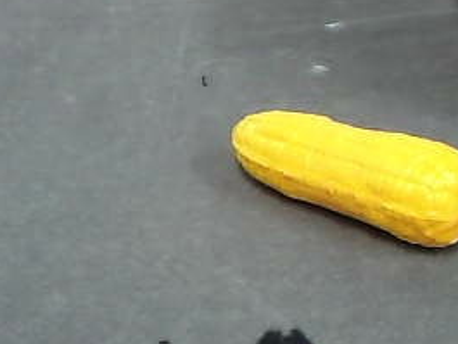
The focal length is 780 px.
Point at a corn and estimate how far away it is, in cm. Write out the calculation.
Pixel: (360, 175)
Opposite edges: (349, 217), (371, 130)
Size in the image = sqrt((371 - 349)**2 + (217 - 130)**2) = 90 px
Physical size ~ 4.1 cm
Depth = focal length * physical size / size in the image = 780 * 4.1 / 90 = 35.5 cm
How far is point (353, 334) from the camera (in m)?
0.31
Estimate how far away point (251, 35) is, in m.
0.58
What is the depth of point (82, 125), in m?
0.47
